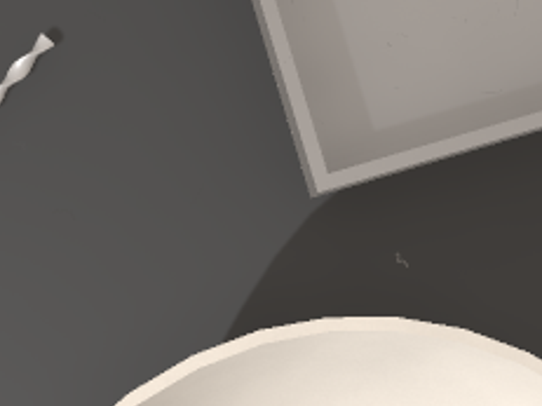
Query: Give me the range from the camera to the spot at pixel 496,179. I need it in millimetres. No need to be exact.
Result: About 287 mm.
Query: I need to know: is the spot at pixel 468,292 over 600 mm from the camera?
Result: No.
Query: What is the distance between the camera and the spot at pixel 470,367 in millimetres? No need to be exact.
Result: About 236 mm.
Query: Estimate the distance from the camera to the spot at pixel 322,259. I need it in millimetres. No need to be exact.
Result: About 282 mm.
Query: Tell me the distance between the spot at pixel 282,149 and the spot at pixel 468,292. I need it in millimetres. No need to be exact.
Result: About 66 mm.
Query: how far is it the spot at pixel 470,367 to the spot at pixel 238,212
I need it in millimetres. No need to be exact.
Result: About 81 mm.
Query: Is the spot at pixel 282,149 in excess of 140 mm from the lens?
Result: Yes.
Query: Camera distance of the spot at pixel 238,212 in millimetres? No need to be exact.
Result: About 282 mm.
